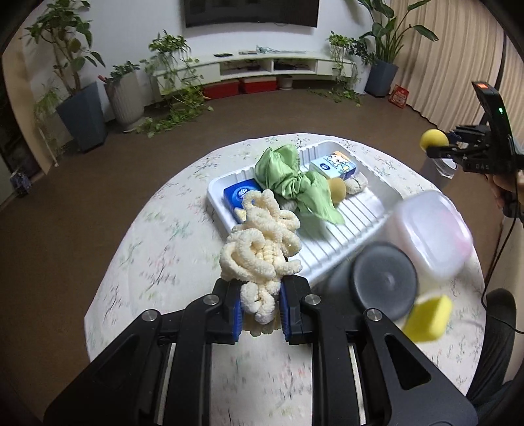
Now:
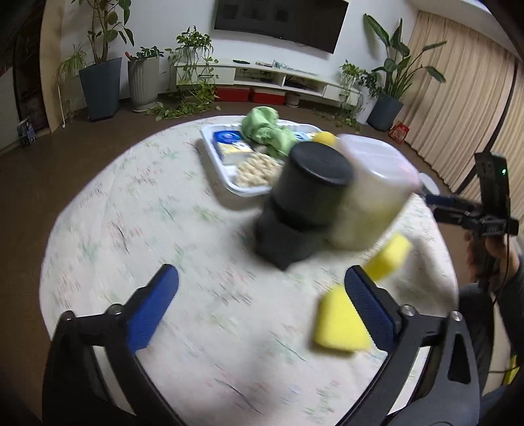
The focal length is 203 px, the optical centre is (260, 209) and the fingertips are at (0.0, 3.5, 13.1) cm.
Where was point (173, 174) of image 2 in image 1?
[192, 262]
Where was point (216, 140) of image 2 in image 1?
[230, 205]
